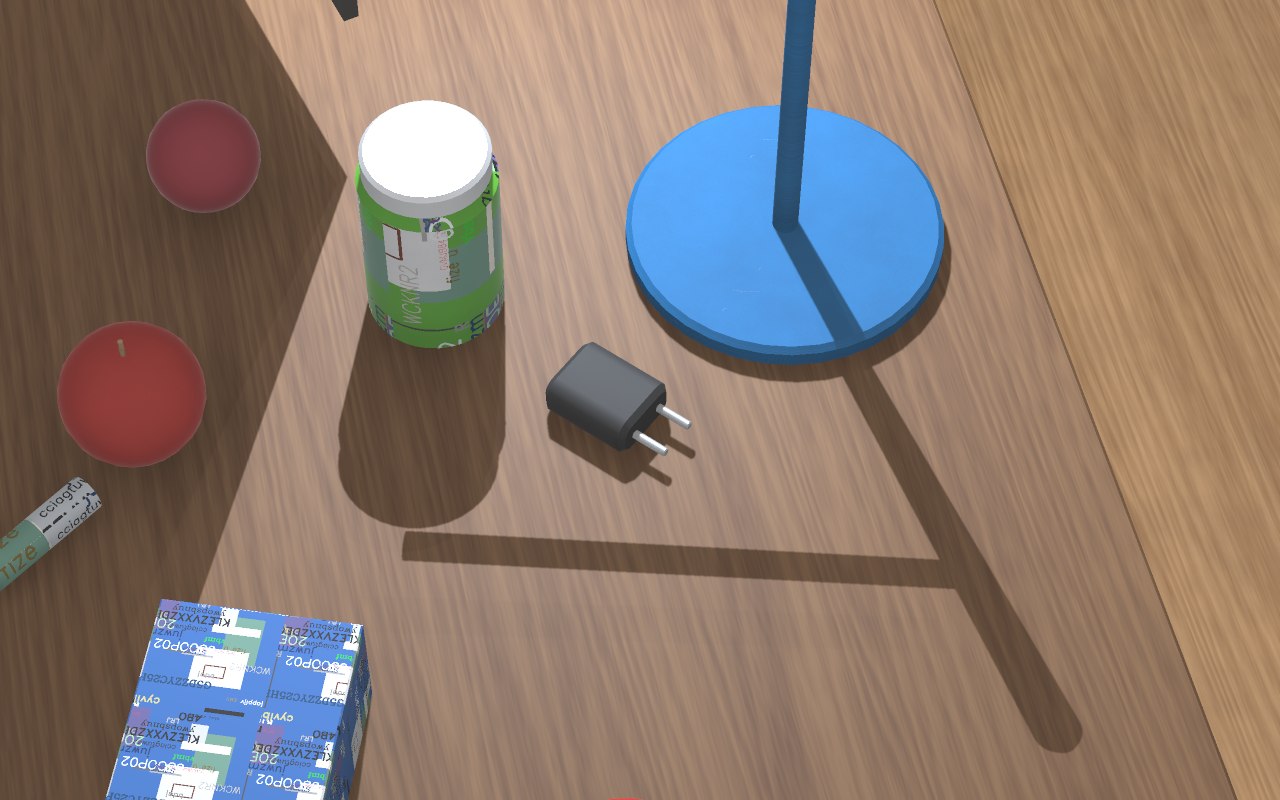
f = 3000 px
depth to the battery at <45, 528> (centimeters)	139
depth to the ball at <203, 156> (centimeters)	147
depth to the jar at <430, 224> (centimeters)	139
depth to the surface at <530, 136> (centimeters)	155
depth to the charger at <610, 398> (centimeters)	142
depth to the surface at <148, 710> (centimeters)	128
